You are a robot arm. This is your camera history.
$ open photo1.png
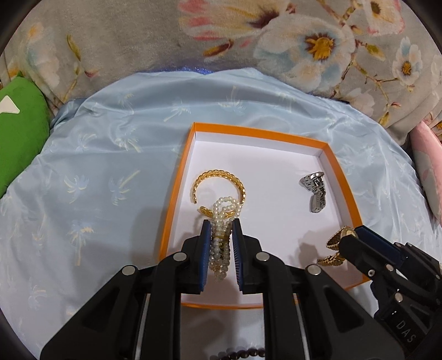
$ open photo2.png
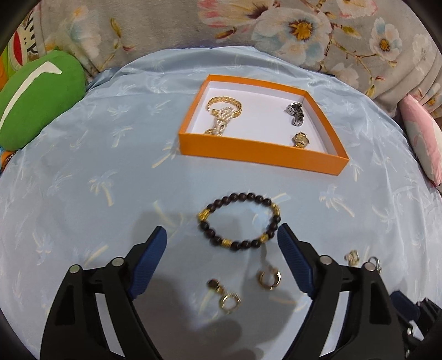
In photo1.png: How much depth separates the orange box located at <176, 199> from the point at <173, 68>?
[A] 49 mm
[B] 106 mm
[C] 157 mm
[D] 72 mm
[B] 106 mm
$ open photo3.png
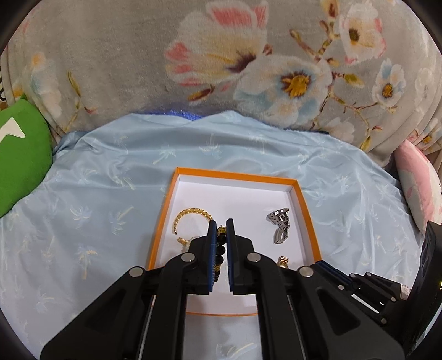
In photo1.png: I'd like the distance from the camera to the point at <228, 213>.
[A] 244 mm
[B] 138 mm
[B] 138 mm
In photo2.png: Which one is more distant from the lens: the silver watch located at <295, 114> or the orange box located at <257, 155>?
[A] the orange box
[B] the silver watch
[B] the silver watch
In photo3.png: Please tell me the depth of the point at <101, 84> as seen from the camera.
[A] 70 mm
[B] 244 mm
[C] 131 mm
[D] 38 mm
[B] 244 mm
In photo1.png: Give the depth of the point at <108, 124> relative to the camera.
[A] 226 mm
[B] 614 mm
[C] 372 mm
[A] 226 mm
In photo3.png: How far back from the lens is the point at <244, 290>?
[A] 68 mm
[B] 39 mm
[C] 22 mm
[A] 68 mm
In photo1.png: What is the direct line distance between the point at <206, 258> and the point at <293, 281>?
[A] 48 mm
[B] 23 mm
[A] 48 mm
